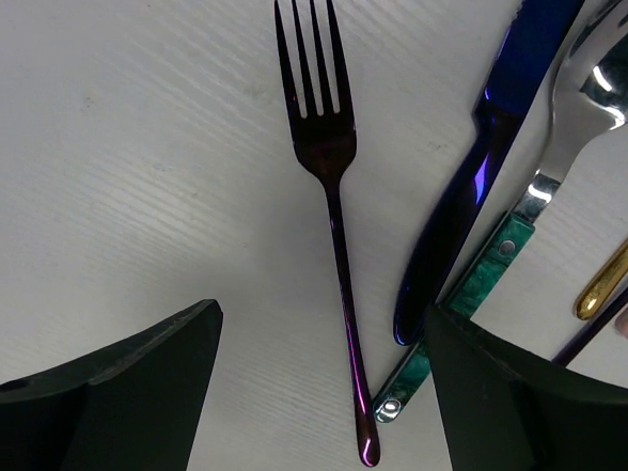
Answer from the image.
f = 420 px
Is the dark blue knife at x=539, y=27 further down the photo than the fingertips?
no

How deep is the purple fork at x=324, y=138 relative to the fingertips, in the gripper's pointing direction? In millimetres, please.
approximately 51 millimetres

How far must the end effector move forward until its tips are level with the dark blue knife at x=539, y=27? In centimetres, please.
approximately 7 centimetres

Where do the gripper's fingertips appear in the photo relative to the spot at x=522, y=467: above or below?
above

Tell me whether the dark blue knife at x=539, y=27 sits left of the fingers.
no

